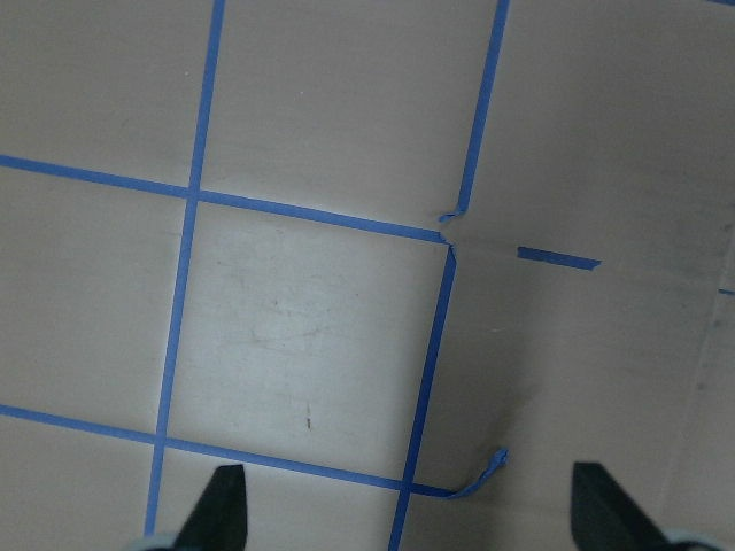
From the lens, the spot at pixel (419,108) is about 46.7 cm away.
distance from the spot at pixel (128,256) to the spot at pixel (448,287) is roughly 29.9 cm
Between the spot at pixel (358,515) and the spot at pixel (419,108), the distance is 38.8 cm.
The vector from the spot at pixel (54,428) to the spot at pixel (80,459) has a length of 4.0 cm.
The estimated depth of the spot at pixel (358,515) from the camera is 51.6 cm.
